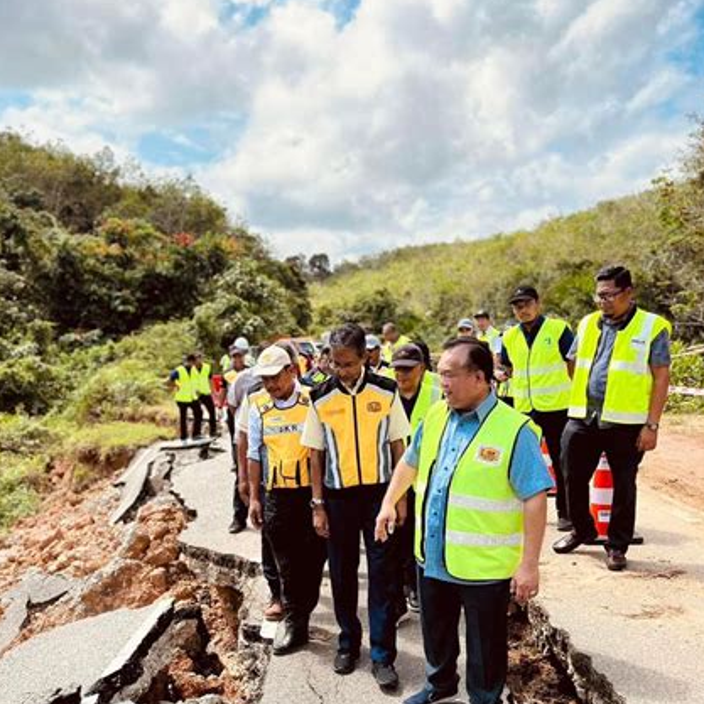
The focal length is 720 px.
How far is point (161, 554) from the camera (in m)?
6.637
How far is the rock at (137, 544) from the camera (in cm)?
705.1
